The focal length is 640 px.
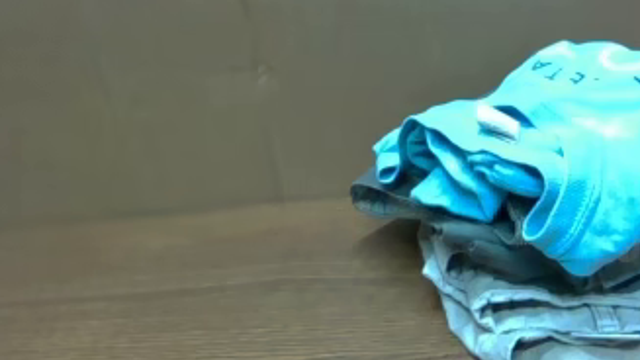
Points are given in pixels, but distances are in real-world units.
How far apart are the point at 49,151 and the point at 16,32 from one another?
12.0 cm

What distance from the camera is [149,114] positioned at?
61.9 cm

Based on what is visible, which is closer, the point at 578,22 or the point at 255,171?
the point at 578,22

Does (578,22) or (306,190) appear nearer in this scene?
(578,22)

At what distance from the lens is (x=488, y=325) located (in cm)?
38.1

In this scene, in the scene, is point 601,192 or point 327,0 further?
point 327,0

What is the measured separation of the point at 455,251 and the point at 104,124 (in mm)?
380

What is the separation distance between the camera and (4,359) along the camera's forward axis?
450 mm

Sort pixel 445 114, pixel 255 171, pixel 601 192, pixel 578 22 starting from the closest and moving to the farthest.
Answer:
1. pixel 601 192
2. pixel 445 114
3. pixel 578 22
4. pixel 255 171

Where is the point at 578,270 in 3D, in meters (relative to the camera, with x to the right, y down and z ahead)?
(0.137, 0.049, 0.335)

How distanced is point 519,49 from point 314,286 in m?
0.279

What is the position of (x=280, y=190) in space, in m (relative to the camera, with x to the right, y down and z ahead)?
(-0.040, 0.011, 0.643)

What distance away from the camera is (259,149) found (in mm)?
626

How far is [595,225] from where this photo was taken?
32.3 centimetres

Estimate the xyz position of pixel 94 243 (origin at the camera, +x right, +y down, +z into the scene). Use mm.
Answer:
(-219, 62, 614)

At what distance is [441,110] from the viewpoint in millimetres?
418

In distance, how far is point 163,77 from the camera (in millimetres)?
601

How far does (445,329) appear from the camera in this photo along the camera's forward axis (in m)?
0.419

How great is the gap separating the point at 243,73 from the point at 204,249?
16.7cm

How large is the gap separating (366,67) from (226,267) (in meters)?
0.220

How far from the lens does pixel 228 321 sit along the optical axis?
45.9 cm

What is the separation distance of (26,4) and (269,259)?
0.320 meters

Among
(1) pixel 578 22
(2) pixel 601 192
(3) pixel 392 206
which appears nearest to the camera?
(2) pixel 601 192
